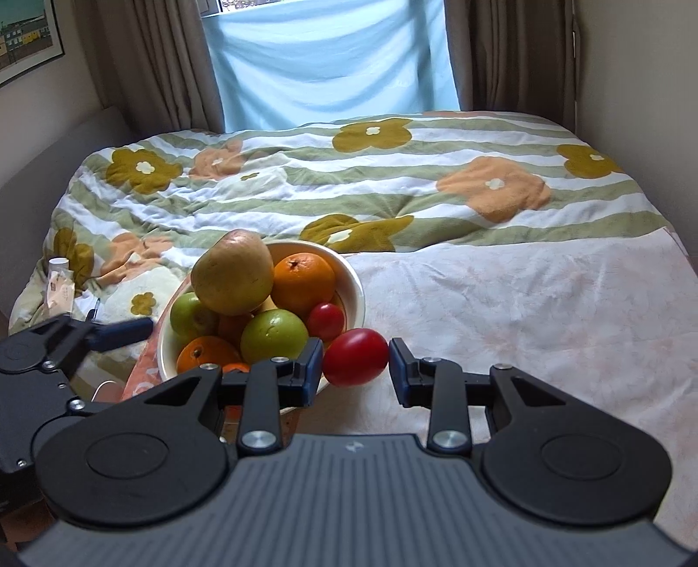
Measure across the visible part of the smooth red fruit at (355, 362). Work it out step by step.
Real span: about 2.5 cm
Endpoints: (355, 329), (355, 385)
Apparent span = 385 - 329 = 56 px
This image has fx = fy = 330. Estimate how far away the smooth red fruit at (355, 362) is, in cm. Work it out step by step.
Depth = focal length * real span / apparent span = 330 * 2.5 / 56 = 14.7 cm
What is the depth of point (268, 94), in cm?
138.3
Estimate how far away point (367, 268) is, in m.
0.340
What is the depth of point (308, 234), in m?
0.731
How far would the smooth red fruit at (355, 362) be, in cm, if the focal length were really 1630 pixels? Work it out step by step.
Depth = focal length * real span / apparent span = 1630 * 2.5 / 56 = 72.8 cm
